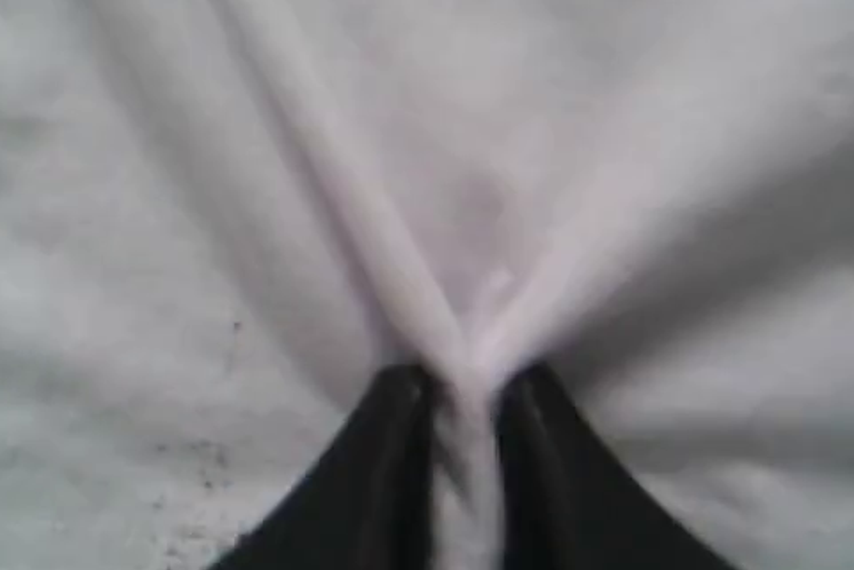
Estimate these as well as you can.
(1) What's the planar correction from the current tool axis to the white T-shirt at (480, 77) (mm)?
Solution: 1 right, 46 up
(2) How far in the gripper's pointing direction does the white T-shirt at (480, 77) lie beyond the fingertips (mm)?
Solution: 13
